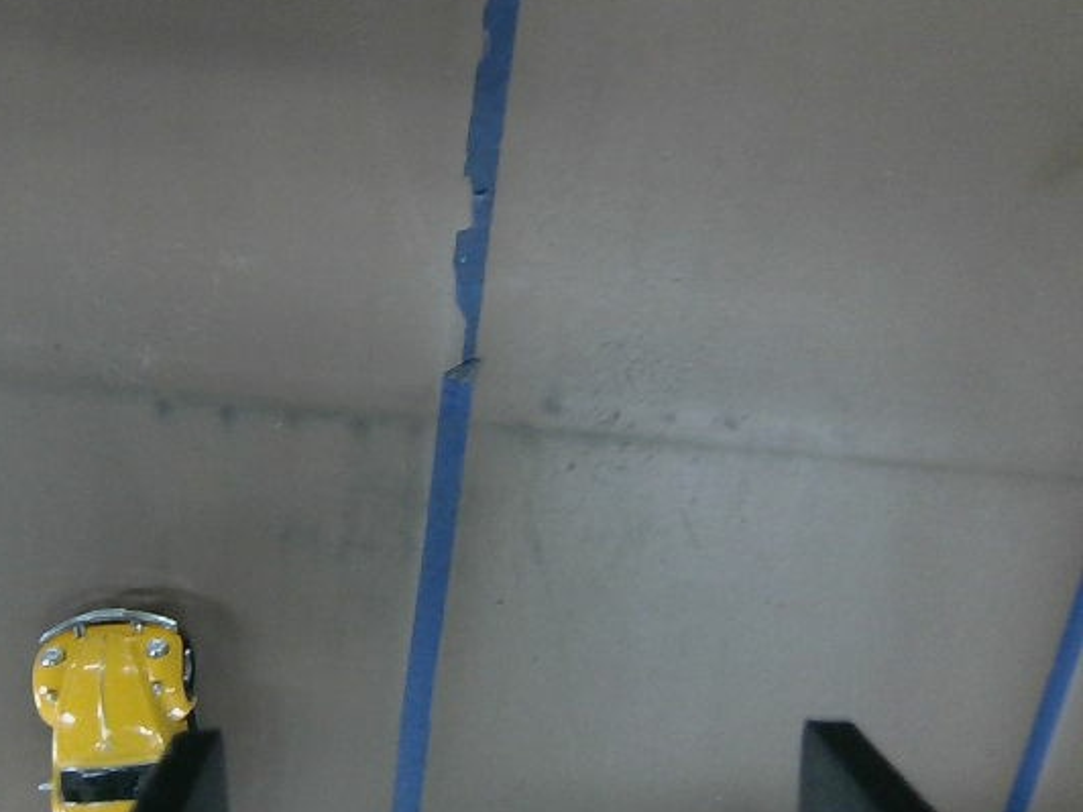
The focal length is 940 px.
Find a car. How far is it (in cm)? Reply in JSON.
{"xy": [112, 668], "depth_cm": 29.4}
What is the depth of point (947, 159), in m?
0.29
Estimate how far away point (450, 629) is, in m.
0.33
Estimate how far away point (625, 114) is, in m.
0.28
